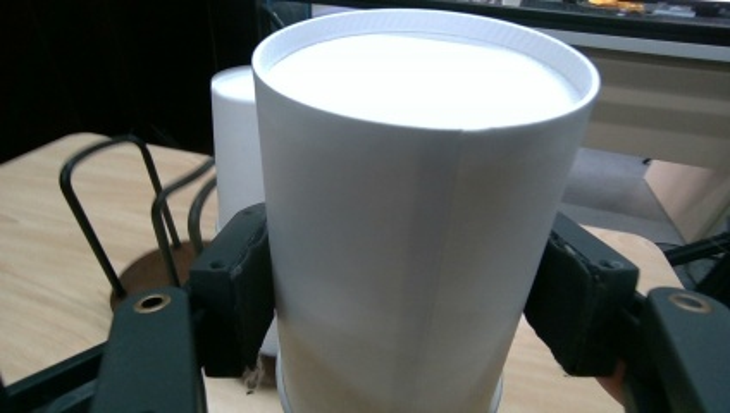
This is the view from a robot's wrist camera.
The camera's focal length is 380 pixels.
Question: Does point [300, 45] fall at a range of less than 100 millimeters from the camera? Answer yes or no.
Answer: Yes.

Question: Depth of the cup at [414, 214] from the viewer? Roughly is fine. Tell me briefly.
Answer: About 52 millimeters from the camera.

Question: Camera-wise, point [21, 62] or point [371, 308], which is closer? Answer in a sentence.
Answer: Pretty sure it's point [371, 308].

Question: how far away is point [710, 265] from the camera in this shot
Roughly is fine. Tell me briefly.
Answer: Estimated at 1259 millimeters.

